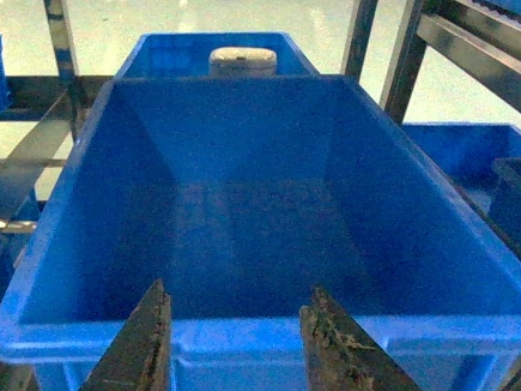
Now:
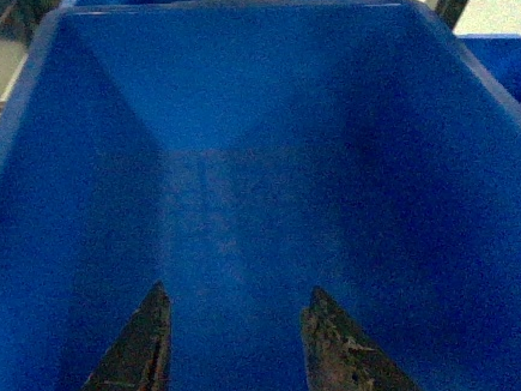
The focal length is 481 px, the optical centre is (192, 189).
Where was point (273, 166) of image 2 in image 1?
[258, 192]
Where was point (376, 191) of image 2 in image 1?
[332, 207]
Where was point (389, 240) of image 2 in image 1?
[339, 235]
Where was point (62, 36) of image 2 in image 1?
[114, 97]
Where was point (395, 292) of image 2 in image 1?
[341, 264]
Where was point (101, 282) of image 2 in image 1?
[134, 258]
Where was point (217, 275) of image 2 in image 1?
[216, 255]
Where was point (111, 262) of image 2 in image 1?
[141, 247]
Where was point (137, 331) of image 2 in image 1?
on the gripper
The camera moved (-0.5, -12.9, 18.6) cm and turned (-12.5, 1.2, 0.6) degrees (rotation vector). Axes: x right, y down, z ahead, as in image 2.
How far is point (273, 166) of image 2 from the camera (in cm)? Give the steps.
Same point in image 1: (258, 192)
Lens distortion: small
Corrected for the turn = (258, 192) rotated by (12.5, -1.2, -0.6) degrees = (249, 85)
Parallax in y = 85 - 166 = -81 px
Pixels from centre = 85 - 189 = -104 px
Depth = (focal length * move down - pixels from centre * move ahead) / parallax = (481 * (-12.9) - (-104) * 18.6) / (-81) = (-6204.9 - (-1934.4)) / (-81) = -4270.5 / (-81) = 52.7 cm
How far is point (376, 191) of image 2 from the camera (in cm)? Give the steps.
Same point in image 1: (332, 207)
Lens distortion: small
Corrected for the turn = (332, 207) rotated by (12.5, -1.2, -0.6) degrees = (323, 100)
Parallax in y = 100 - 191 = -91 px
Pixels from centre = 100 - 189 = -89 px
Depth = (focal length * move down - pixels from centre * move ahead) / parallax = (481 * (-12.9) - (-89) * 18.6) / (-91) = (-6204.9 - (-1655.4)) / (-91) = -4549.5 / (-91) = 50.0 cm
